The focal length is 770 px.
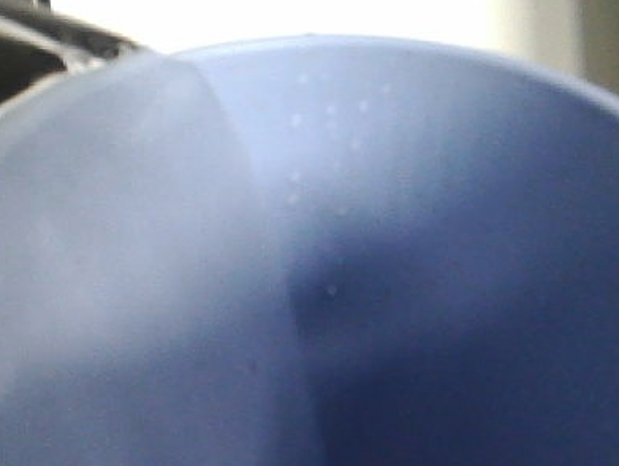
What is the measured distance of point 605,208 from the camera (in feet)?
0.304

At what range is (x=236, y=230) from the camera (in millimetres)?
112

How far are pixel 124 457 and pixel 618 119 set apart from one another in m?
0.075

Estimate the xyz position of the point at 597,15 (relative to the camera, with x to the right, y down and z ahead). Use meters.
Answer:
(0.133, -0.100, 0.355)

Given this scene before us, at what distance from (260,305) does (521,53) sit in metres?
0.280

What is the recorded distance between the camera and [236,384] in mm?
121

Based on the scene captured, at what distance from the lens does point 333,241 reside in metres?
0.117

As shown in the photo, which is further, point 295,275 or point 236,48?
point 295,275

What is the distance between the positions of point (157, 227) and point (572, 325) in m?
0.056

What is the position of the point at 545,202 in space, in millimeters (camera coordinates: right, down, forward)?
(31, -4, 99)

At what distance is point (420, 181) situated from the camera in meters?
0.108

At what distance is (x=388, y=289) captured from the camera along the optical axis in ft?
0.393

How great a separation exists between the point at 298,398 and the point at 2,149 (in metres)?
0.066

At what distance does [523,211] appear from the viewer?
10.2 cm

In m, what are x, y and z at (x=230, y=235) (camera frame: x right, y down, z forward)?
(-0.011, 0.000, 0.112)

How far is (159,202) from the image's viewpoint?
104 millimetres

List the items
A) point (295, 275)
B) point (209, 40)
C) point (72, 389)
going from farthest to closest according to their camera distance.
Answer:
point (209, 40) > point (295, 275) > point (72, 389)

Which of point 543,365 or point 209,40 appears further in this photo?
point 209,40

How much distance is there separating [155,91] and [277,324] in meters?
0.043

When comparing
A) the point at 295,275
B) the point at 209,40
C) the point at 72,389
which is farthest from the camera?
the point at 209,40

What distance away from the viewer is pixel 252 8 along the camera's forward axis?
16.04 inches

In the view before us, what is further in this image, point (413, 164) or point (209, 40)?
point (209, 40)

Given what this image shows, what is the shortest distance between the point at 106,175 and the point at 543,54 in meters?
0.302
